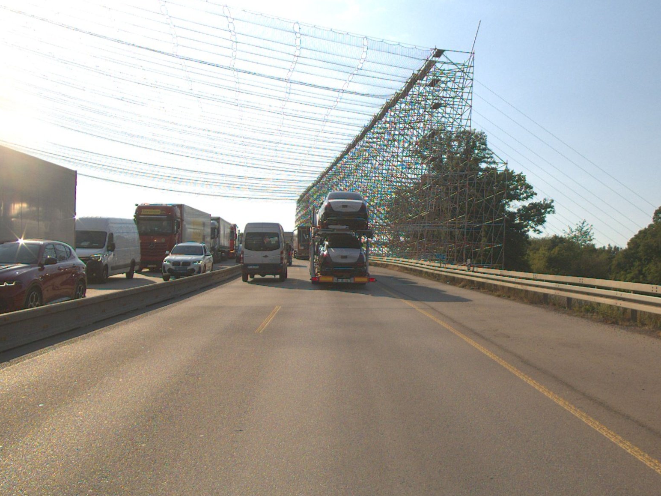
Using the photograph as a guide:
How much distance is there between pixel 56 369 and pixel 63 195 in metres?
15.6

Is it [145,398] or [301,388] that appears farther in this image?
[301,388]

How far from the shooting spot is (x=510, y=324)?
557 inches

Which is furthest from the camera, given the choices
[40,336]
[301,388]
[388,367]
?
[40,336]

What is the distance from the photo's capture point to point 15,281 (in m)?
13.2

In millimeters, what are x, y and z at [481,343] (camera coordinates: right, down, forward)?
(2499, 1500, 11320)

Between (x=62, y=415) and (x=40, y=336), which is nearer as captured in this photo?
(x=62, y=415)

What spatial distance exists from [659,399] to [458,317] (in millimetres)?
8769

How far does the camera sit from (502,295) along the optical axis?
2408cm

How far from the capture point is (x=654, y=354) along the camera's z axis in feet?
33.6

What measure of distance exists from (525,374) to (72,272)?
1107cm

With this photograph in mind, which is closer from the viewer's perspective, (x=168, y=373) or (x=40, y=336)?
(x=168, y=373)

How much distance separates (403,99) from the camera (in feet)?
224

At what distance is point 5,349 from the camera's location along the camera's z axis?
1000cm

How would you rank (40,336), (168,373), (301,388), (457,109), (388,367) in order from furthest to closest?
(457,109) > (40,336) > (388,367) > (168,373) > (301,388)

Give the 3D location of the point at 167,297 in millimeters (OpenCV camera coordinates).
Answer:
(-4648, 1333, 19962)

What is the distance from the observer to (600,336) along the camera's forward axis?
40.4 ft

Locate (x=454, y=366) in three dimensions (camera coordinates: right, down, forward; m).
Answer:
(1.64, 1.49, 9.12)

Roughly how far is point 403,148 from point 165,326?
51346 mm

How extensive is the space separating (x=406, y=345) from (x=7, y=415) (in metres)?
6.32

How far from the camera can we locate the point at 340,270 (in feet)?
88.5

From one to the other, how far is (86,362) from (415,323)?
23.5ft

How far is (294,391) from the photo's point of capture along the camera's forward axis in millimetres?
7513
